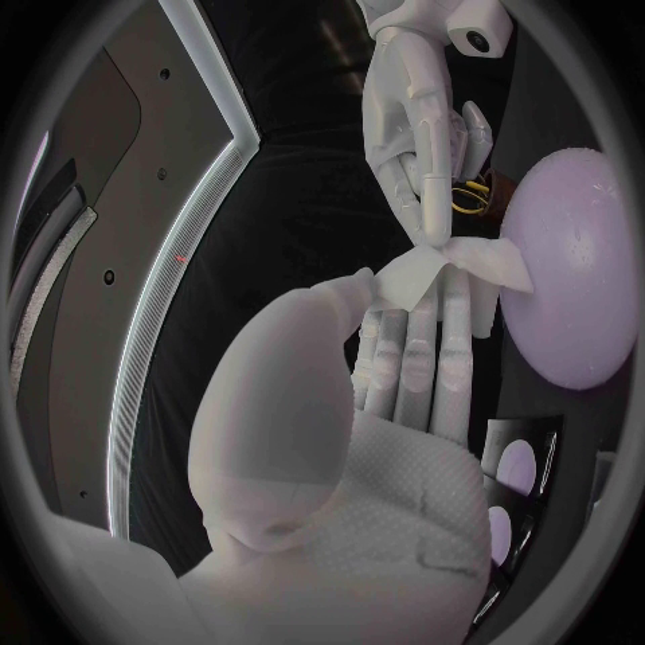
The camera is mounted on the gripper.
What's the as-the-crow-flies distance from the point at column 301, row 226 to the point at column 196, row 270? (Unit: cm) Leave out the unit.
77.8
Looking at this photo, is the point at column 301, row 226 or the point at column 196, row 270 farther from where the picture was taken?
point at column 196, row 270
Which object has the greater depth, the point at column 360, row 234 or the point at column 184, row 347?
point at column 184, row 347
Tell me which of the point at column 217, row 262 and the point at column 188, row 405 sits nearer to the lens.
point at column 188, row 405
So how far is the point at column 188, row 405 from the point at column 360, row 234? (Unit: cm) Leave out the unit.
111.1
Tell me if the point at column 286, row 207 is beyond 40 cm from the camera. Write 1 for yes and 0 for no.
1
